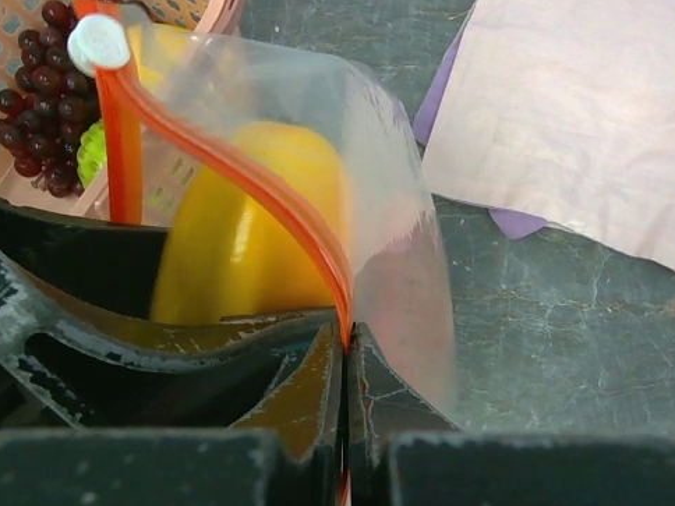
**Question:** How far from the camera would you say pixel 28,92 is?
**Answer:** 0.398 m.

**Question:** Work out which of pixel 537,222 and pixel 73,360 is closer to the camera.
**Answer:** Pixel 73,360.

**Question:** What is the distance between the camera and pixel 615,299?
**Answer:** 0.398 m.

